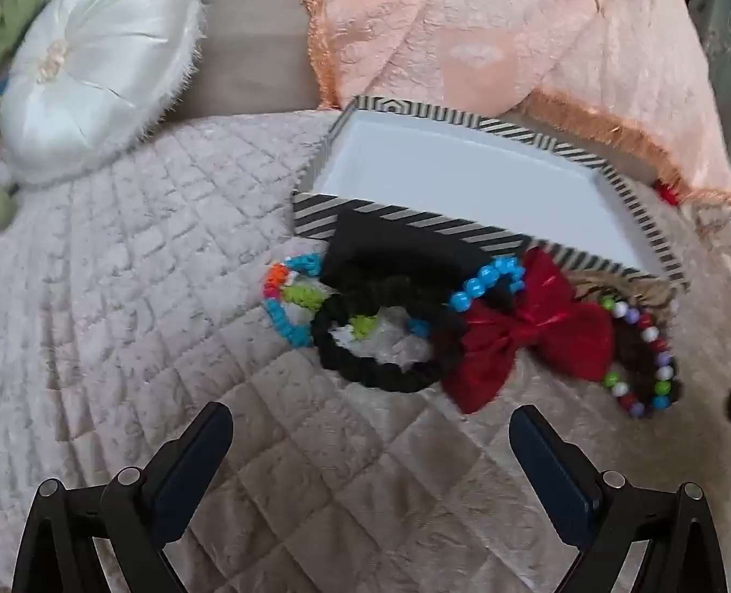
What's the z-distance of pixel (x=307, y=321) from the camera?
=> Looks like 17.7 cm.
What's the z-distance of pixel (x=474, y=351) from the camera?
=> Looks like 15.6 cm.
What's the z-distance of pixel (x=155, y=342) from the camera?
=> Looks like 16.0 cm.
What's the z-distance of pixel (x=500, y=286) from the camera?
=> Looks like 15.4 cm.
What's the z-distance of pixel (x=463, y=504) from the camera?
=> Looks like 11.7 cm.
